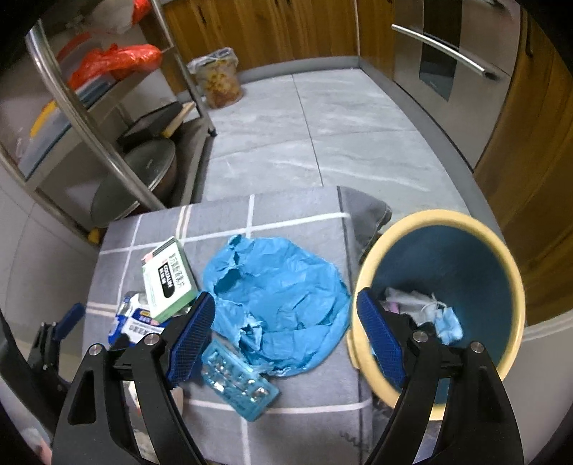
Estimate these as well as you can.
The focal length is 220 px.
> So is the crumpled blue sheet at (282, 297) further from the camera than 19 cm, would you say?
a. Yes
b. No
a. Yes
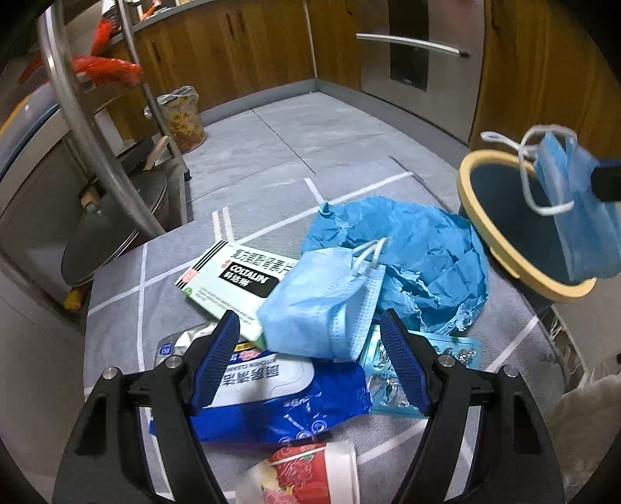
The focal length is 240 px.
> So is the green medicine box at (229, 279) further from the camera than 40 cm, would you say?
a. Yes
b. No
b. No
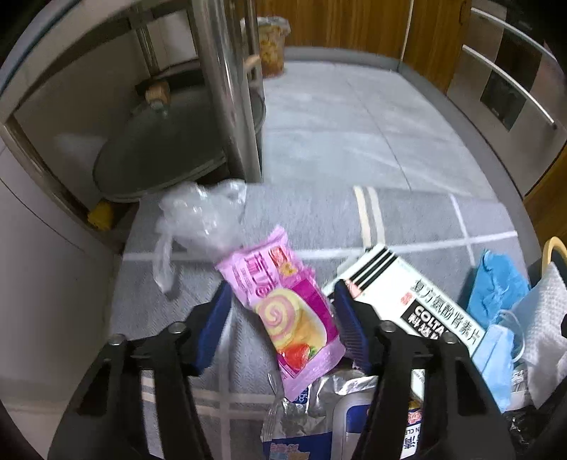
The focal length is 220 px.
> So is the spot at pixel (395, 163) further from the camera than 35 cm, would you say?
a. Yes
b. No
a. Yes
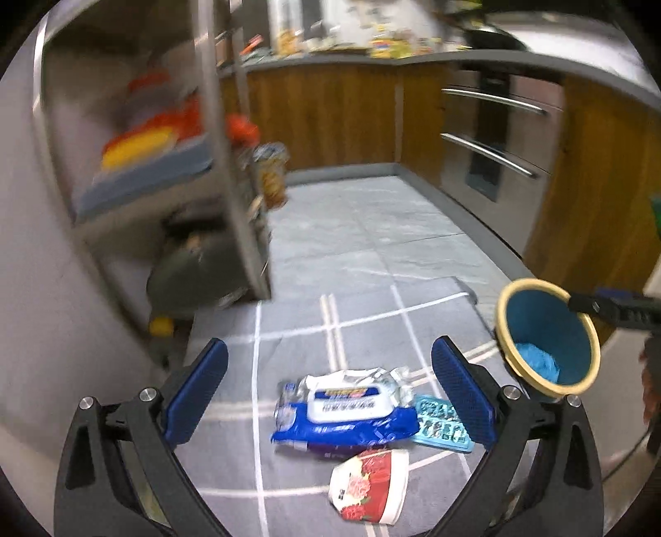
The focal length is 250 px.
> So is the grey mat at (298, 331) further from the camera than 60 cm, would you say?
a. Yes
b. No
b. No
